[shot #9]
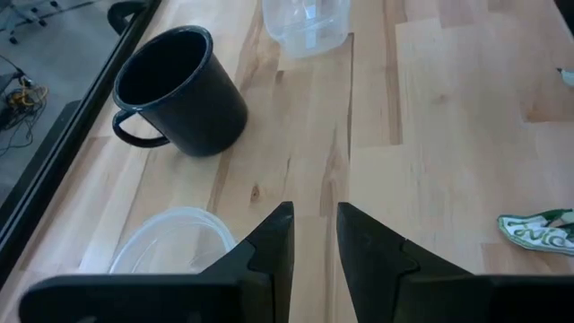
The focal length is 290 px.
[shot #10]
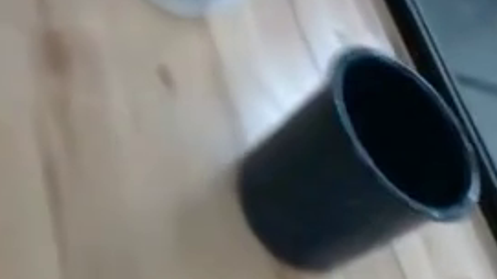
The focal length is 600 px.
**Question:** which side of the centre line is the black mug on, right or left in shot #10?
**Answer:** right

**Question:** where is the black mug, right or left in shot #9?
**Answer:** left

